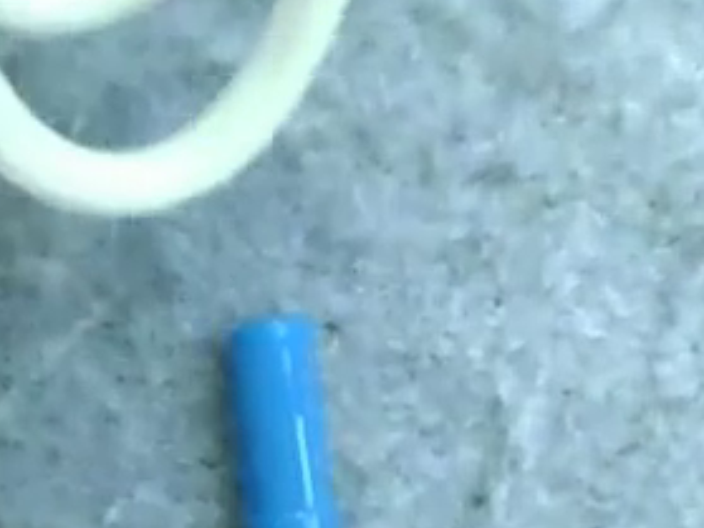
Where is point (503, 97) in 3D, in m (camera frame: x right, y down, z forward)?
(0.016, -0.017, 0.125)

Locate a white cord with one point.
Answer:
[104,183]

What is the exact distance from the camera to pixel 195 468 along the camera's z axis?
0.405 ft

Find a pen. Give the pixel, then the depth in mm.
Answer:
[281, 435], 116 mm

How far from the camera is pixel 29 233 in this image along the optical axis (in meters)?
0.12

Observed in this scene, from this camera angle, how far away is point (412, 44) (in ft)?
0.41

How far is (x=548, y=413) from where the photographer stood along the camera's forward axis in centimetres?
12.6

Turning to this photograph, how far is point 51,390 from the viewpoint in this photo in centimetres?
12.3

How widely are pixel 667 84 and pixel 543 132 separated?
0.01 metres

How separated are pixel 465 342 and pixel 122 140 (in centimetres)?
4.3

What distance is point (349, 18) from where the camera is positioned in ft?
0.41

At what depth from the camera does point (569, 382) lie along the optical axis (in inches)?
4.95

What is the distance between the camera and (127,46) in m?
0.12

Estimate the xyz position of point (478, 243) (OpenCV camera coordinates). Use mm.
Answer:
(14, -2, 125)

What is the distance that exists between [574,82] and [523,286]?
2.2 centimetres

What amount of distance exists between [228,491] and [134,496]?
0.034 feet
